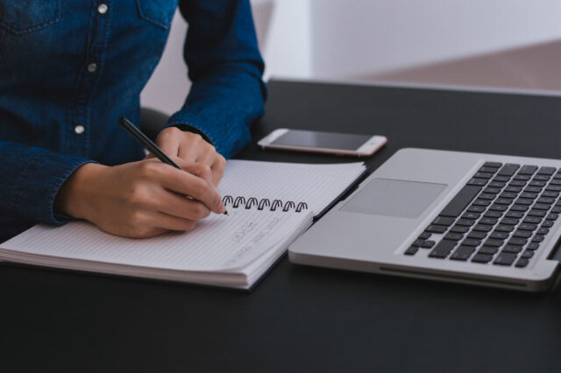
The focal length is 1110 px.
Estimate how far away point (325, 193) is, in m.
1.030
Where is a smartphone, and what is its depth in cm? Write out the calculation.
Position in the image: (323, 142)
Endpoints: (260, 139), (383, 145)
Size in pixels = sqrt((383 - 260)**2 + (145 - 139)**2) = 123 px
Physical size ~ 13.0 cm
Distance from the camera = focal length * physical size / size in pixels = 1110 * 13.0 / 123 = 117.3 cm
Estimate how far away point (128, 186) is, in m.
0.971
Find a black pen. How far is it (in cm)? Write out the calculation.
Position in the image: (148, 144)
Endpoints: (119, 119), (227, 213)
Size in pixels = sqrt((227 - 119)**2 + (213 - 119)**2) = 143 px
Physical size ~ 12.5 cm
Distance from the camera = focal length * physical size / size in pixels = 1110 * 12.5 / 143 = 97.0 cm
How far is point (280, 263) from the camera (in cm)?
93.1
